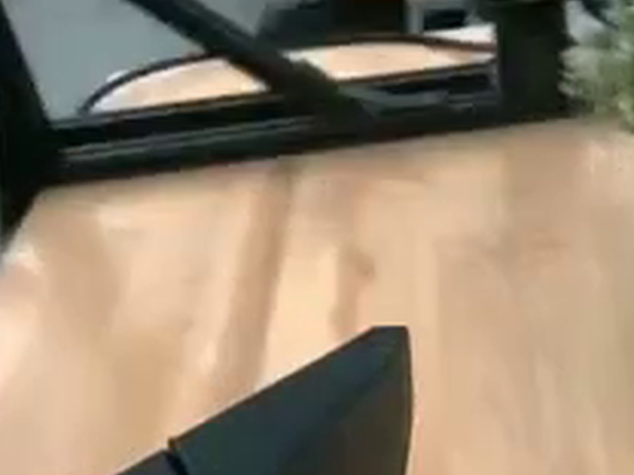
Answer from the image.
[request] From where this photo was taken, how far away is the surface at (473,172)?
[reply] about 65.8 cm
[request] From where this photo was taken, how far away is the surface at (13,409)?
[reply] about 56.1 cm
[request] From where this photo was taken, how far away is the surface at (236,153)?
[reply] about 72.6 cm
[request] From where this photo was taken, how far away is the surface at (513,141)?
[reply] about 68.2 cm
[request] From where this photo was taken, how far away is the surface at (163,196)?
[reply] about 71.2 cm
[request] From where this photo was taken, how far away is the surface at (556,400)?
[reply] about 47.3 cm
